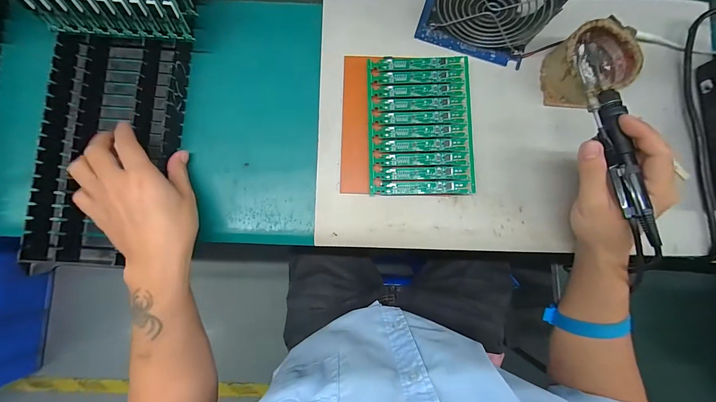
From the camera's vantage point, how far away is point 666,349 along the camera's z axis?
80.9cm

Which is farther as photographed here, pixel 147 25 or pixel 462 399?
pixel 147 25

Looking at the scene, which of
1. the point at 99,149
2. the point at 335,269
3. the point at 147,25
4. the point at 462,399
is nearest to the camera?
the point at 462,399

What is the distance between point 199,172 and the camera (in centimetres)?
37.0

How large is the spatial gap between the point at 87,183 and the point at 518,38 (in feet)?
1.56

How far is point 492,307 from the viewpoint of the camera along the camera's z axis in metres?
0.56

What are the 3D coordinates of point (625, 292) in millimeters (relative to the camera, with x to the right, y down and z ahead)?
(285, 97, 334)

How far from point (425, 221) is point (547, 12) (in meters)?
0.25

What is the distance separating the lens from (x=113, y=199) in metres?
0.29

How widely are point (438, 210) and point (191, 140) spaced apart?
0.31 metres

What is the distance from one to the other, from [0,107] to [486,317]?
0.76m

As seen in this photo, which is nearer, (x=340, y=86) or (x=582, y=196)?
(x=582, y=196)

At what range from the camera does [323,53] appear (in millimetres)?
387

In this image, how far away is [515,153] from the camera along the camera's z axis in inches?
14.95

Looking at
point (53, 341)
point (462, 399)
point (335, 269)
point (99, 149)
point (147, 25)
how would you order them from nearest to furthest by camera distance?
point (462, 399) → point (99, 149) → point (147, 25) → point (335, 269) → point (53, 341)

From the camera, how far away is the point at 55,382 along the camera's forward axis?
1.00 meters

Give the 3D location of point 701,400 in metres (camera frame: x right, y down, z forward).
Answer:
(0.827, 0.482, 0.755)

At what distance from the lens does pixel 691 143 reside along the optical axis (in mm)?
375

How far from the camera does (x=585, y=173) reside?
1.017ft

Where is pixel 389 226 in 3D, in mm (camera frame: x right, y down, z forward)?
(37, 30, 369)

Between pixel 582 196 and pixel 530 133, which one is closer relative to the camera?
pixel 582 196

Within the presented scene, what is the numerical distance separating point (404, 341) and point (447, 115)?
10.85 inches

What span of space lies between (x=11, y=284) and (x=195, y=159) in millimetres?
1014
